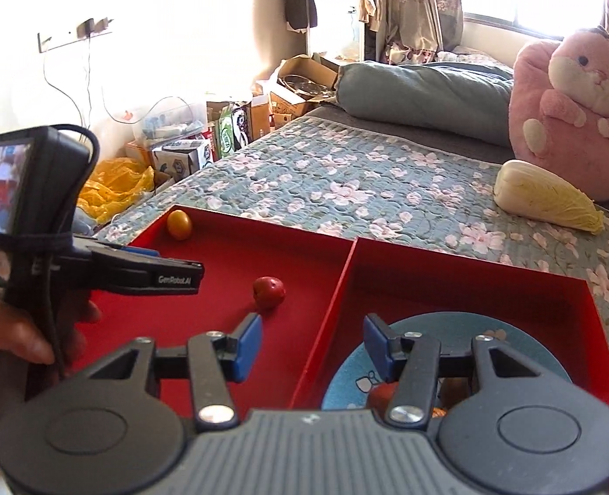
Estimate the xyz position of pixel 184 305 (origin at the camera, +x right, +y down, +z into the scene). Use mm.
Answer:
(-117, 56, 301)

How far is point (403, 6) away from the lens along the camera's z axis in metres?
1.718

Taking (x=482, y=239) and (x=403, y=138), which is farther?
(x=403, y=138)

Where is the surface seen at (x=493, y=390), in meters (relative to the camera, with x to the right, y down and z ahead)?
(0.041, 0.032, 0.058)

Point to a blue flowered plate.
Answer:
(505, 343)

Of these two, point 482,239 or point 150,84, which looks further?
point 150,84

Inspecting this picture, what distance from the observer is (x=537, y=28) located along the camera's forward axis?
54.08 inches

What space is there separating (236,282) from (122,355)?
251 millimetres

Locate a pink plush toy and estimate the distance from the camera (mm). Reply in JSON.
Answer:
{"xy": [570, 121], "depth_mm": 409}

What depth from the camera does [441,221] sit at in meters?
0.407

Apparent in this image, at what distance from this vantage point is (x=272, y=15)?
1.704m

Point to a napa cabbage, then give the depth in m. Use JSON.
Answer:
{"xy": [549, 200], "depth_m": 0.370}

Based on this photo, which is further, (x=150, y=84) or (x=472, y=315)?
(x=150, y=84)

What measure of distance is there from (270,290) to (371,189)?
0.261 m

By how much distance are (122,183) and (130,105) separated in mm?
340

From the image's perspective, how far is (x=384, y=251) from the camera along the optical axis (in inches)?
10.87

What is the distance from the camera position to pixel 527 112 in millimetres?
473

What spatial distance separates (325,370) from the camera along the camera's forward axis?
238mm

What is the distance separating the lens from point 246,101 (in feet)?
4.900

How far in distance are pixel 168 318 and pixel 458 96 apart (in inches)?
27.96
